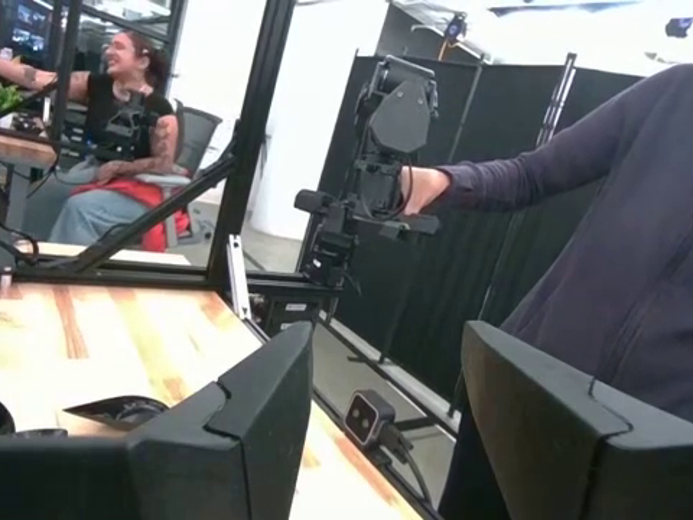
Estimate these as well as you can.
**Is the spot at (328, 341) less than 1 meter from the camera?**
nope

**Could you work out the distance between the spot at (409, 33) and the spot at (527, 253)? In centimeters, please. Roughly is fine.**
234

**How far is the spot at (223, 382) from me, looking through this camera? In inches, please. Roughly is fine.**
3

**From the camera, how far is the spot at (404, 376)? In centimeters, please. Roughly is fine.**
243

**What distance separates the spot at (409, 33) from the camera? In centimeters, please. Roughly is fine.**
355

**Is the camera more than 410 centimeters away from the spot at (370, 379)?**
nope

